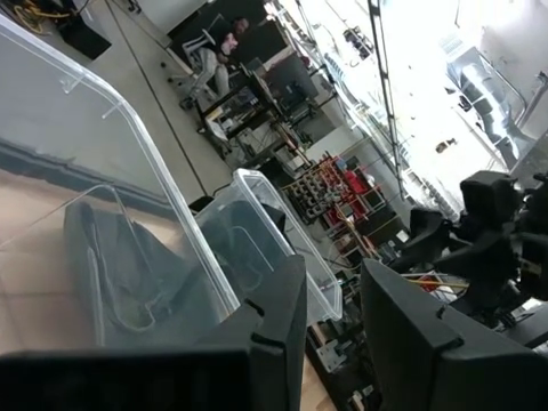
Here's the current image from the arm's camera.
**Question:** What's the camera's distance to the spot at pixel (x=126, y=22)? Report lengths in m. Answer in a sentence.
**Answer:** I'd say 3.69 m.

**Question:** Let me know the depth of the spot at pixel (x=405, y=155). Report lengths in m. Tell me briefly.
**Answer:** Roughly 4.36 m.

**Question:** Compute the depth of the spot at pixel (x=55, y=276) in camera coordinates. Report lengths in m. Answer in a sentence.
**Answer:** The depth is 0.34 m.

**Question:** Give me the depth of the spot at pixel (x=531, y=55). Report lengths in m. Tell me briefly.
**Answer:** Roughly 2.64 m.

